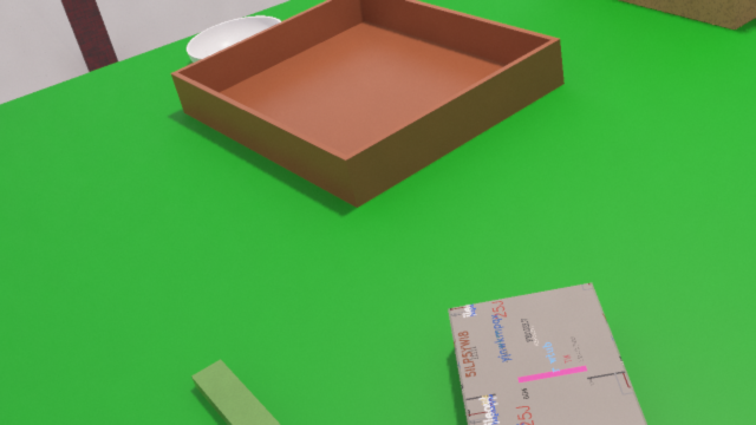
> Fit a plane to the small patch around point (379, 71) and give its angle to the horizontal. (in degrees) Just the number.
0
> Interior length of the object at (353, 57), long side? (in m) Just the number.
0.184
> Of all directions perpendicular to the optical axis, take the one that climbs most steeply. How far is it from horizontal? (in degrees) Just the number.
57
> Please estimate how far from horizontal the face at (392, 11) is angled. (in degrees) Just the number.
90
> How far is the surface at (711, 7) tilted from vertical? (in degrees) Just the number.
0
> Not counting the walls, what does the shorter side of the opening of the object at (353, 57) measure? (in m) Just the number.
0.149
